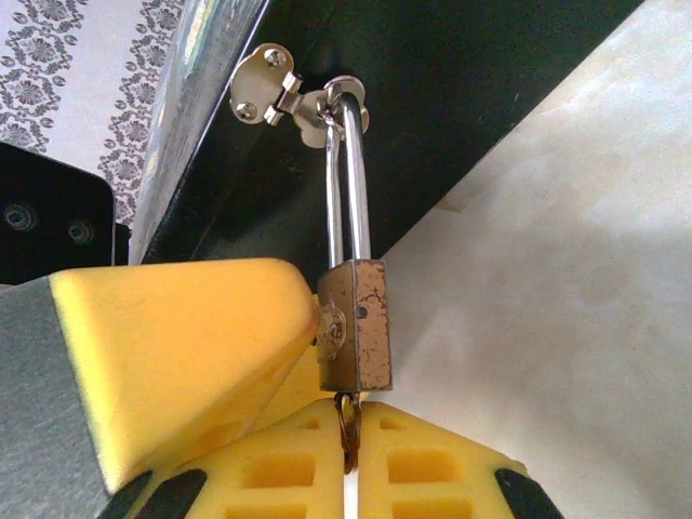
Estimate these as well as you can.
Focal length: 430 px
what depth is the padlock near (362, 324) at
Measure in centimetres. 8.4
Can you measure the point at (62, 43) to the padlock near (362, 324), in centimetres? 70.1
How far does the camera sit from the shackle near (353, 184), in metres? 0.095
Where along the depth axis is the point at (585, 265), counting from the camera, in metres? 0.108
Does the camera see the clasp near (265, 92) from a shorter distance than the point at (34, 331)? No
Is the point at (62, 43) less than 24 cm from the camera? No
